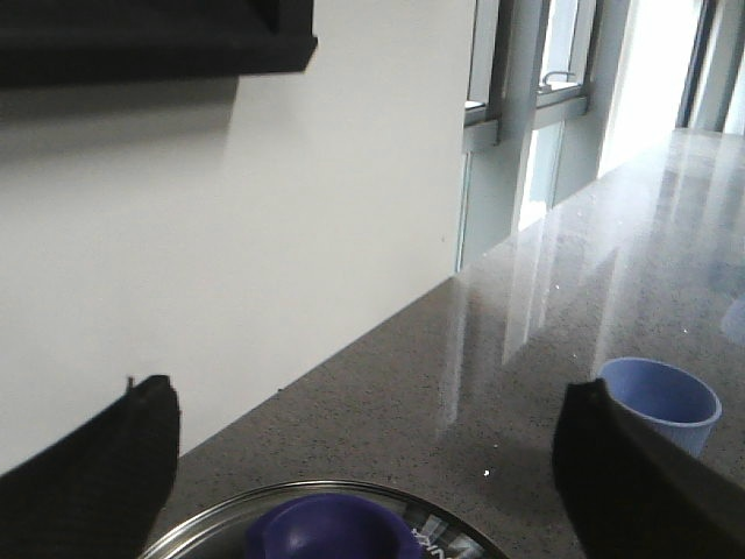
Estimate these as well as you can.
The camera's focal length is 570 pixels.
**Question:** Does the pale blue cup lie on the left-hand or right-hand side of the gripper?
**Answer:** Right.

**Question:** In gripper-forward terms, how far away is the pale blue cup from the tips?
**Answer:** 0.273 m.

